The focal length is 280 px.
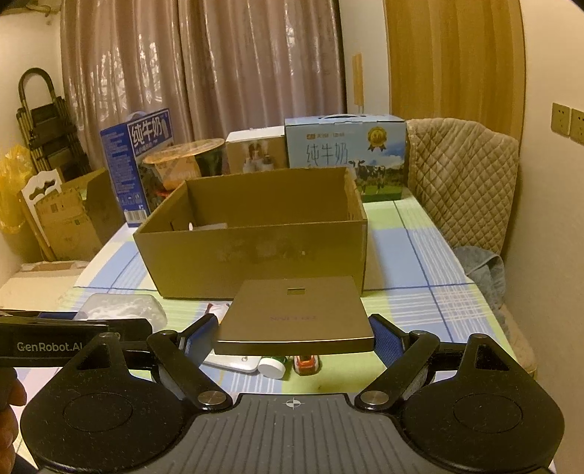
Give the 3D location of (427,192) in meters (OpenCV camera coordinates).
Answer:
(0.376, -0.128, 0.699)

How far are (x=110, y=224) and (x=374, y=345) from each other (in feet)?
4.680

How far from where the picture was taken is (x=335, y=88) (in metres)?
1.337

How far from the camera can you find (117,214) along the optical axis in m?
1.242

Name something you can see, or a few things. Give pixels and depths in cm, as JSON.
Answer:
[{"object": "white cap", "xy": [272, 366], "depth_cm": 28.1}, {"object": "padded chair", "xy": [460, 180], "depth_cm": 68.2}, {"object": "small toy car", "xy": [305, 364], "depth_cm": 28.8}, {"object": "floss case", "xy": [123, 308], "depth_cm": 18.0}, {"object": "flat brown box", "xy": [297, 314], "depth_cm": 13.3}]

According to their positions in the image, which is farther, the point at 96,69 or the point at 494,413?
the point at 96,69

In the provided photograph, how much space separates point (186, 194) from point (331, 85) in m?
1.184

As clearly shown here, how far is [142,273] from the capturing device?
1.613 feet

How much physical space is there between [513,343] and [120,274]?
1.014 m

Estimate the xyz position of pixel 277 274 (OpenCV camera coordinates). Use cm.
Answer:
(-2.0, 5.1, 37.7)

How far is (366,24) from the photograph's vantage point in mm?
706

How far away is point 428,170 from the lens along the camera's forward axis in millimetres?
682

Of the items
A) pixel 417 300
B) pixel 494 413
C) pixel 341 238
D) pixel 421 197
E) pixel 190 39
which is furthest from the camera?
pixel 190 39

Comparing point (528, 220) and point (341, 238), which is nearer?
point (341, 238)

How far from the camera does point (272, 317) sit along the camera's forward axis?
0.131 metres

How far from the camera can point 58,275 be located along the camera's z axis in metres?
0.985

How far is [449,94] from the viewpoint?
0.614m

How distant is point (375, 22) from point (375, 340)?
869 mm
